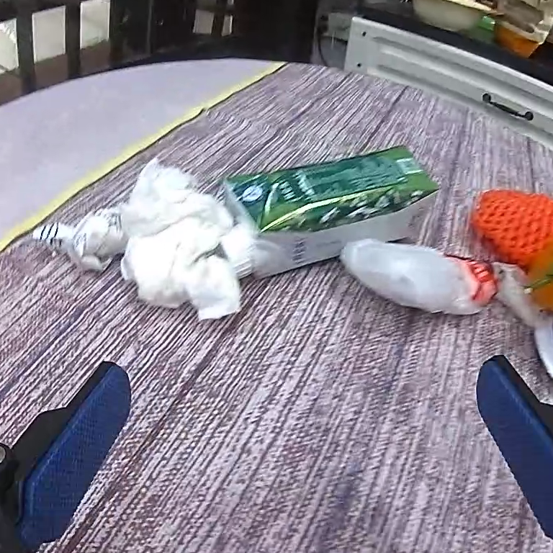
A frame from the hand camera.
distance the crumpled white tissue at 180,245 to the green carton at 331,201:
84mm.
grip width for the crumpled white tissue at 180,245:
75mm.
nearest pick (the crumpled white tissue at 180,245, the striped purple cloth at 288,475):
The striped purple cloth.
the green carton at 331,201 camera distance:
240mm.
